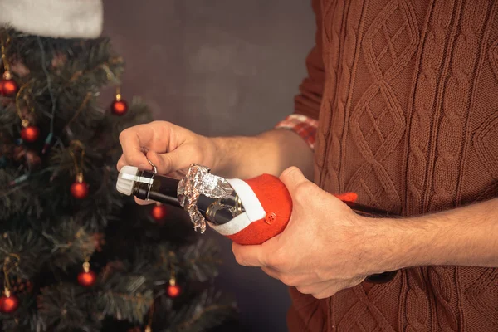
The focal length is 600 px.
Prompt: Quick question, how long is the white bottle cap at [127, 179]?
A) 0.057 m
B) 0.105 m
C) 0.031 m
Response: C

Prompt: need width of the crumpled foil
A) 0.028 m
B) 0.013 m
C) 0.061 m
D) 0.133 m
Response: C

